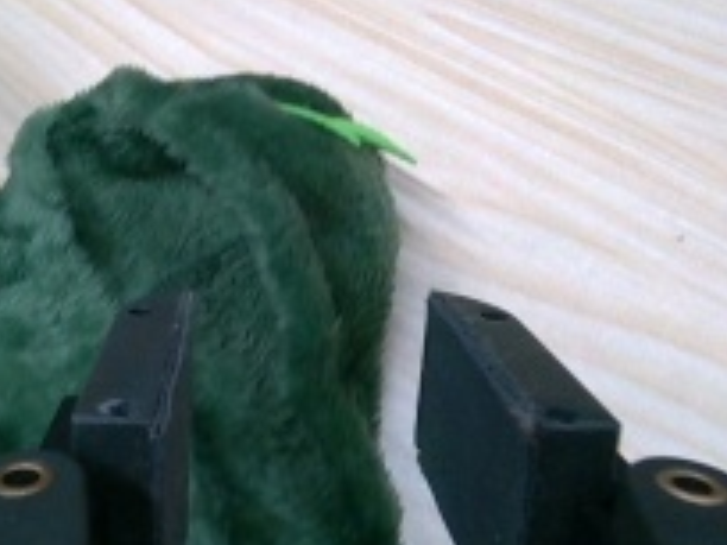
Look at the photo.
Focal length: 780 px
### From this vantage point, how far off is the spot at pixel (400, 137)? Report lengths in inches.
Estimated at 8.8 inches.

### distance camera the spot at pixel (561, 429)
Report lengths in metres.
Somewhere near 0.073 metres.

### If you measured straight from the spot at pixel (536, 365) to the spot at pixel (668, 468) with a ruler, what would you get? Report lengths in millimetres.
Looks like 17 millimetres.

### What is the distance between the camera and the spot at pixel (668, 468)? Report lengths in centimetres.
The spot at pixel (668, 468) sits about 7.4 centimetres away.

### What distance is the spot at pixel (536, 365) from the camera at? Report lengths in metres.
Close to 0.085 metres.

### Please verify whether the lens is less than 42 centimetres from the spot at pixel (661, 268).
Yes.

